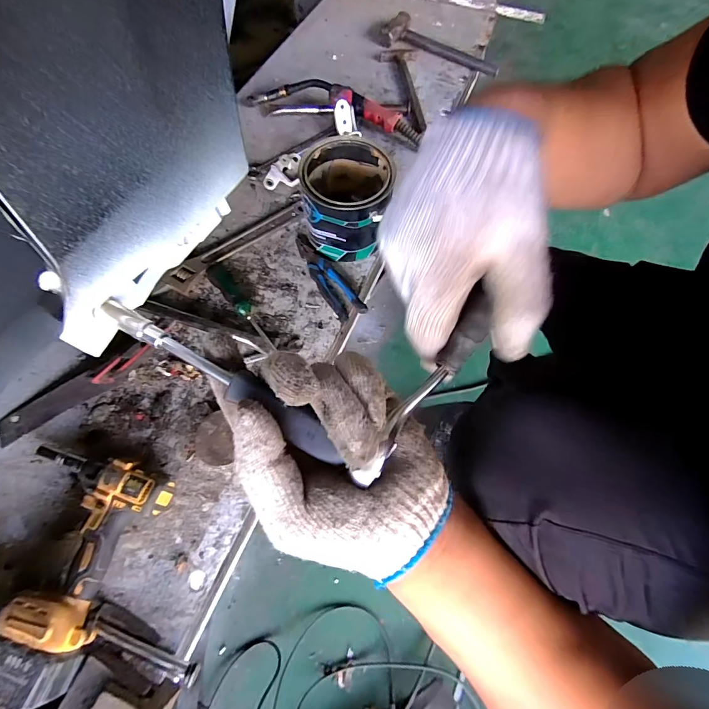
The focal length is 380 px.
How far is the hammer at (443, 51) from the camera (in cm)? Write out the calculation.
Edge pixels: (380, 32), (497, 68)
True span across the view ≈ 31.9 cm
Span in the image = sqrt((497 - 380)^2 + (68 - 32)^2) = 122 px
Distance = focal length * true span / span in the image = 380 * 31.9 / 122 = 99.4 cm
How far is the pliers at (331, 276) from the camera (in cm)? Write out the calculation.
Edge pixels: (298, 234), (356, 314)
True span across the view ≈ 18.1 cm
Span in the image = sqrt((356 - 298)^2 + (314 - 234)^2) = 99 px
Distance = focal length * true span / span in the image = 380 * 18.1 / 99 = 69.5 cm
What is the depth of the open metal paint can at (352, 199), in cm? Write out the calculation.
Edge pixels: (346, 135), (346, 261)
True span across the view ≈ 22.8 cm
Span in the image = 261 - 135 = 126 px
Distance = focal length * true span / span in the image = 380 * 22.8 / 126 = 68.8 cm
